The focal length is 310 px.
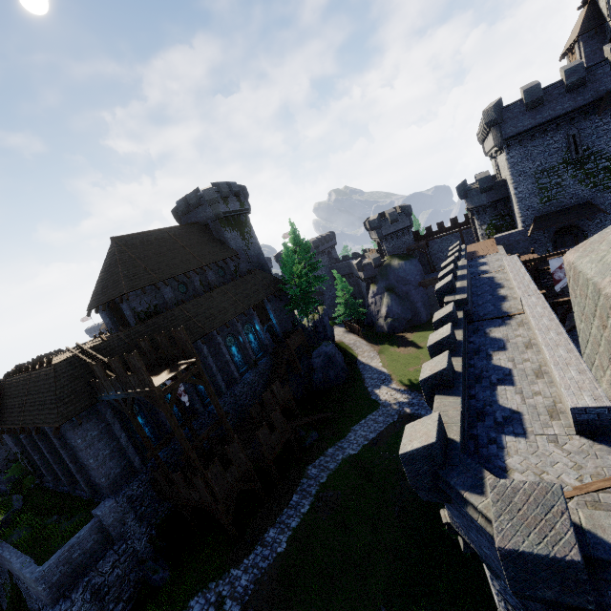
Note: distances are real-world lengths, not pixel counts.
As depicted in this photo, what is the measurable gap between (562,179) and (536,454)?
32.3m

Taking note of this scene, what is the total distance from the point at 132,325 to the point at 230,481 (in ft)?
54.4

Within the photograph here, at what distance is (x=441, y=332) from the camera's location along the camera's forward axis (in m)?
15.2

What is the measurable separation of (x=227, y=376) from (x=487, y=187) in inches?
1428

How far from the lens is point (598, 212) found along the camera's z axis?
29.1 metres

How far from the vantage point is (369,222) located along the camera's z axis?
51750mm

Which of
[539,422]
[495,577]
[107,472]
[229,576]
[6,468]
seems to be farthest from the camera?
[6,468]

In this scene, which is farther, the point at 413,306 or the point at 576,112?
the point at 413,306

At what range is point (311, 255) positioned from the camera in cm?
4116

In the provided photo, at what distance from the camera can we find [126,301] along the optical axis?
2672 cm

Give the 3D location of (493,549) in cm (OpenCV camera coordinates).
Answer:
(487, 633, 793)

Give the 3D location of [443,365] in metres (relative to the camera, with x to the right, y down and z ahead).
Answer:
(5.50, 2.38, 12.17)

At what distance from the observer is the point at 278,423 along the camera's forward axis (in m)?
23.8

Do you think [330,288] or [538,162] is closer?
[538,162]

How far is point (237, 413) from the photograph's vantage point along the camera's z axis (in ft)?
94.2

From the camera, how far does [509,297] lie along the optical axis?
20500 millimetres

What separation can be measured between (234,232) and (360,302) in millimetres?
23541

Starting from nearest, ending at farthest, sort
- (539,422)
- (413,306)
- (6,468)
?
1. (539,422)
2. (6,468)
3. (413,306)

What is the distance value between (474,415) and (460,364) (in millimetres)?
2406

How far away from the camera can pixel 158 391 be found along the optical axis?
16.3 meters

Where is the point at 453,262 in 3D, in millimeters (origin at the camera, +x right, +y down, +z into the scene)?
(12217, -3575, 25141)

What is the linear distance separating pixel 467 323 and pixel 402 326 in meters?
28.4

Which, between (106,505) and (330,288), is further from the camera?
(330,288)
